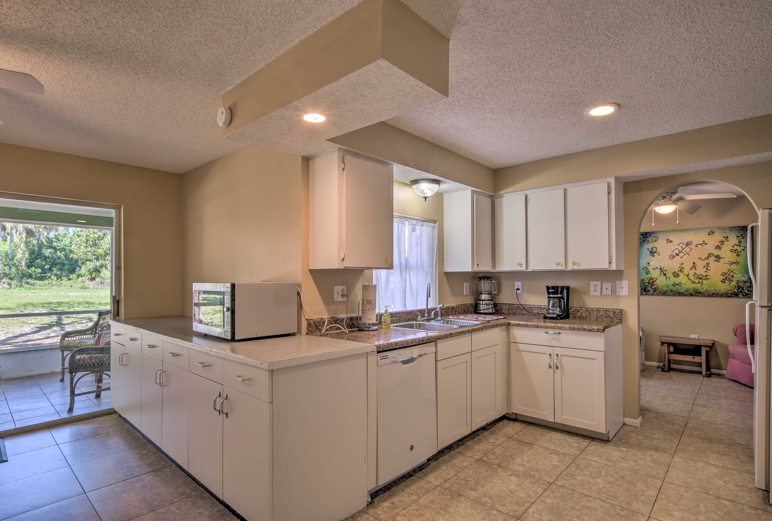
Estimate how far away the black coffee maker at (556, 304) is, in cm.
374.0
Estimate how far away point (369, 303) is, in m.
2.99
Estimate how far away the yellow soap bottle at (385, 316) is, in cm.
309.8
